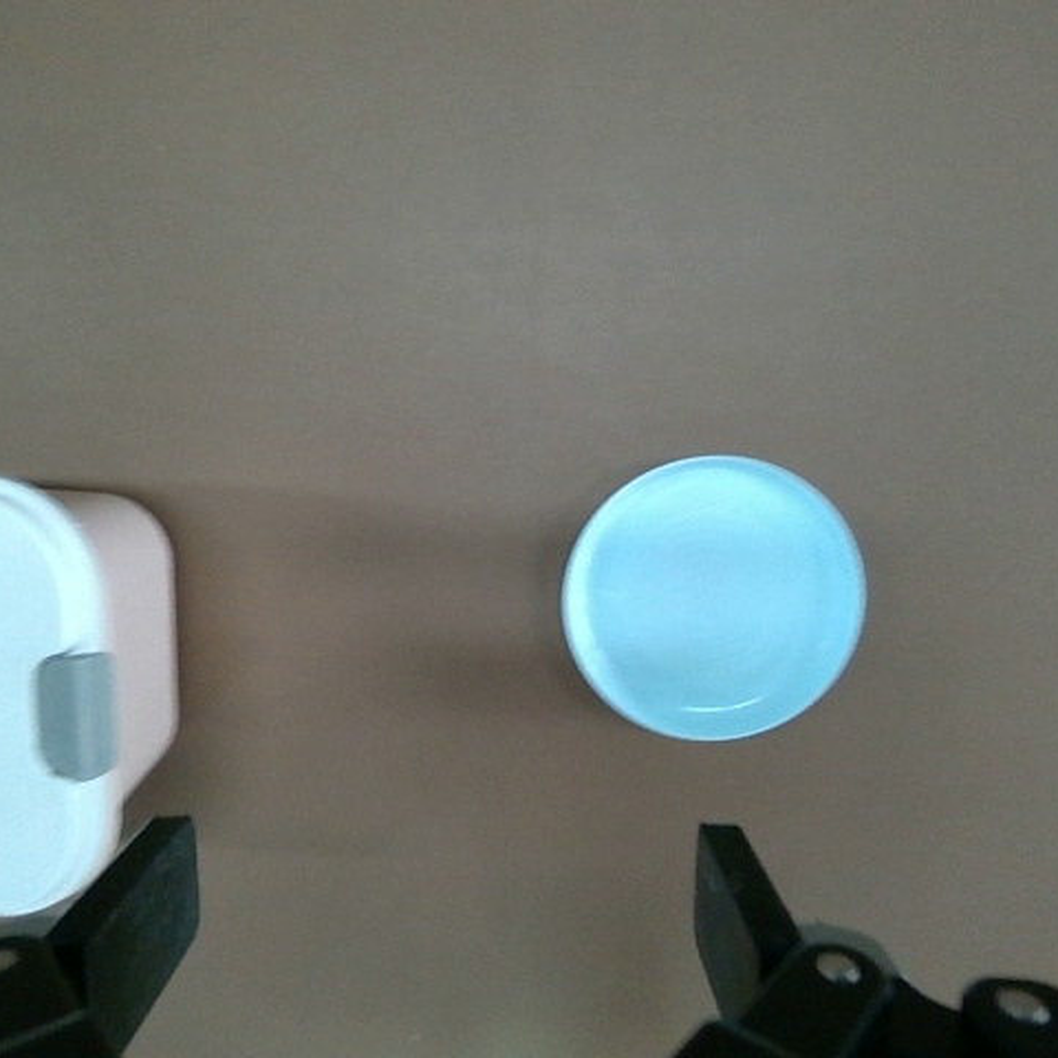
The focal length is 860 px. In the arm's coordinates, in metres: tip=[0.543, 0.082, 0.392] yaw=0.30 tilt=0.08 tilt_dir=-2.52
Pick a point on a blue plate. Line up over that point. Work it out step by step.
Blue plate: at (713, 578)
Where the gripper would land: (532, 537)
Gap right in the image ~ 0.117 m
Gap up in the image ~ -0.026 m
Image right, in the arm's axes = (cos(yaw), sin(yaw)) = (cos(0.30), sin(0.30)) = (0.955, 0.296)
Image up, in the arm's axes = (-sin(yaw), cos(yaw)) = (-0.296, 0.955)
Move = gap right * image right + gap up * image up = 0.117 * (0.955, 0.296) + (-0.026) * (-0.296, 0.955) = (0.119, 0.010) m
Goal = tip + move = (0.543, 0.082) + (0.119, 0.010) = (0.662, 0.092) m
Length of the move = sqrt(0.119**2 + 0.010**2) = 0.119 m
Lined up already (within 0.02 m)? 0.119 >= 0.02, so no
